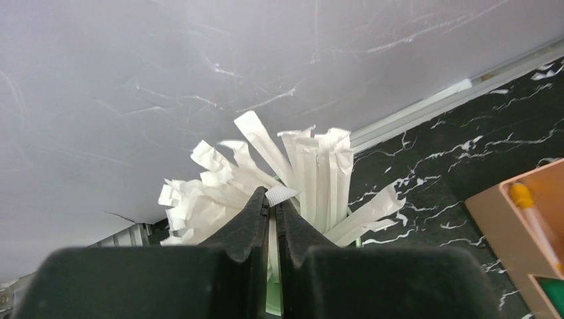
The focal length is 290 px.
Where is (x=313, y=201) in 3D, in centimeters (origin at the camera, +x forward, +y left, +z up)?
(17.7, -1.9, -2.6)

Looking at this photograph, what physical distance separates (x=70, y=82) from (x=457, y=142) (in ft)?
1.285

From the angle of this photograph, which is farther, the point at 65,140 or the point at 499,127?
the point at 499,127

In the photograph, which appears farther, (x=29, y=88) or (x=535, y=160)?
(x=535, y=160)

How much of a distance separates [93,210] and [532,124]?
1.731 feet

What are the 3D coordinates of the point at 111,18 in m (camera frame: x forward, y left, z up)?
(0.150, 0.090, 0.075)

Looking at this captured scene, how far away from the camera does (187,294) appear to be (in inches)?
1.17

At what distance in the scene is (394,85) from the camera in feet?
1.121

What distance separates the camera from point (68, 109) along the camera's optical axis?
19.1 centimetres

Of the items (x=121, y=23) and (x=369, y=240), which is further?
(x=369, y=240)

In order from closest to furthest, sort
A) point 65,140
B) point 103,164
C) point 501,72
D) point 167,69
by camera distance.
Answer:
point 167,69
point 65,140
point 103,164
point 501,72

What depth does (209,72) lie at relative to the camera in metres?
0.210

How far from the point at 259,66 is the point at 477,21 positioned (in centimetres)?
23.1

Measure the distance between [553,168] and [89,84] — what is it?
1.251 ft

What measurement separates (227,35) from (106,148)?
146 millimetres

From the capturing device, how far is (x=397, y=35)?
258 millimetres

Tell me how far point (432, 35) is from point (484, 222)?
20.0 centimetres

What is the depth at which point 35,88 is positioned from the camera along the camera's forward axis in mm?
168

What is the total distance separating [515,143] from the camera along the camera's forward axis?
1.114 feet

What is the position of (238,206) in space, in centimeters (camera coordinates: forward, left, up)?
(17.8, 2.7, -2.9)

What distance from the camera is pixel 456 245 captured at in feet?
1.059

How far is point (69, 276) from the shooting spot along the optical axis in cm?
3.0

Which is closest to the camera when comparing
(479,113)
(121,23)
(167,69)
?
(121,23)
